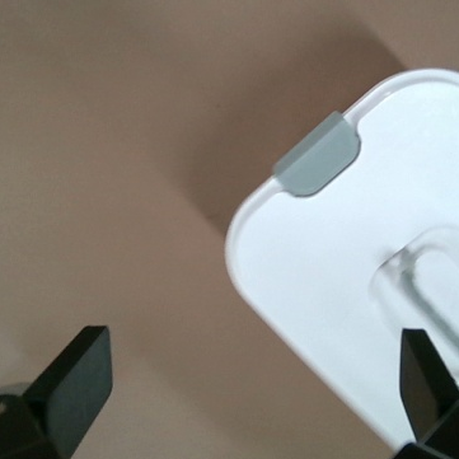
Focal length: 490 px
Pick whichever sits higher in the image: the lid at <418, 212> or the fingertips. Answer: the lid at <418, 212>
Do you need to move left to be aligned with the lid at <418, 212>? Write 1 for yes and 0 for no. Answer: 0
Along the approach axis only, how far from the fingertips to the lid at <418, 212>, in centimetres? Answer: 19.3 cm
